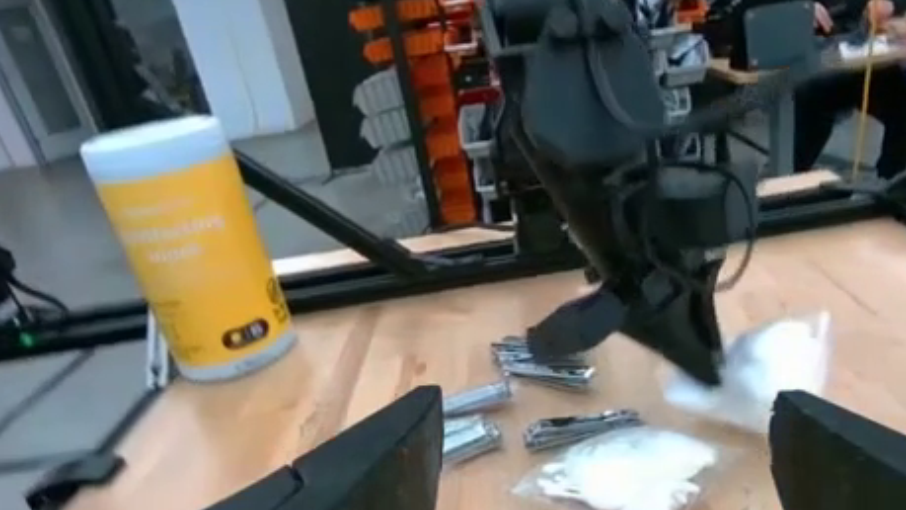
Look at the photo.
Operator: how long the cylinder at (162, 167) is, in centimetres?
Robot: around 21.7 centimetres
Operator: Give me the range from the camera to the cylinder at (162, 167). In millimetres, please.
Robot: around 487 millimetres
